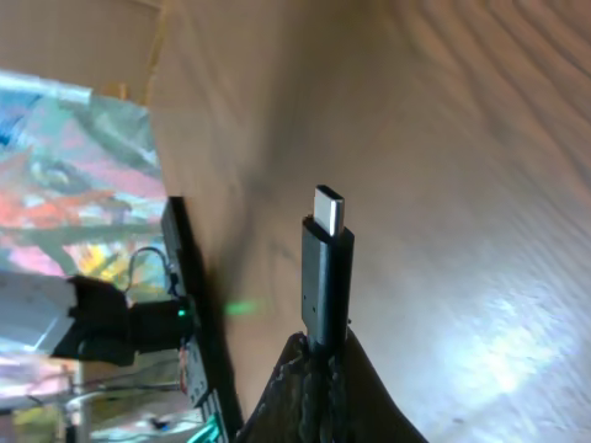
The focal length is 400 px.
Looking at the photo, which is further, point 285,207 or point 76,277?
point 76,277

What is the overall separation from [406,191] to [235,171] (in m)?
0.259

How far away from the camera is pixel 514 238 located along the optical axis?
19.6cm

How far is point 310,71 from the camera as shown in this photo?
35.1 cm

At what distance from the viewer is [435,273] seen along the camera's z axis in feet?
0.771

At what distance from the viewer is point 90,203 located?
42.00 inches

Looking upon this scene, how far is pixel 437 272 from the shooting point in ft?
0.765

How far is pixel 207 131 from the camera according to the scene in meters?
0.550

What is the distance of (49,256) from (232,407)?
0.968 metres

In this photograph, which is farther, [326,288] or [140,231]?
[140,231]

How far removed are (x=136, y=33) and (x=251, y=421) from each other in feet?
2.853

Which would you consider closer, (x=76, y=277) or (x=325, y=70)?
(x=325, y=70)

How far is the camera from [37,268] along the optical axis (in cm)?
118.4

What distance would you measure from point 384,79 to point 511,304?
0.553ft

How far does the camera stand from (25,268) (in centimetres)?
116.8

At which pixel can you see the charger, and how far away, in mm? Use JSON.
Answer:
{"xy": [325, 277], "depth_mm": 79}

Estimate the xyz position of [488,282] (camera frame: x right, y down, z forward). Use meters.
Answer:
(0.102, 0.032, 0.207)

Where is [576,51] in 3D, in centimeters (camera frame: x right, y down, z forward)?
(12.9, -7.8, 17.6)
